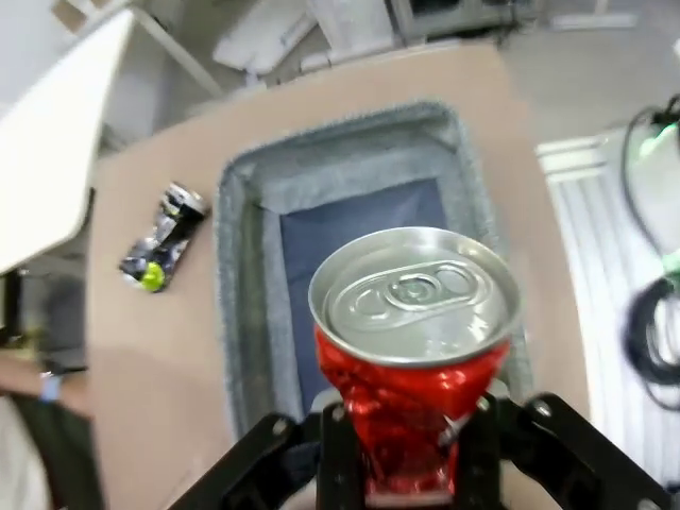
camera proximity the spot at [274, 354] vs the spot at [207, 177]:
the spot at [274, 354]
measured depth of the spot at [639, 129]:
41.2 cm
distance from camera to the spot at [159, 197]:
45.9 cm
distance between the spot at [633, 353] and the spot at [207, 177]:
57.0 cm
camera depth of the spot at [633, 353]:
36.9 cm
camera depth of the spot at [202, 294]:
40.4 cm
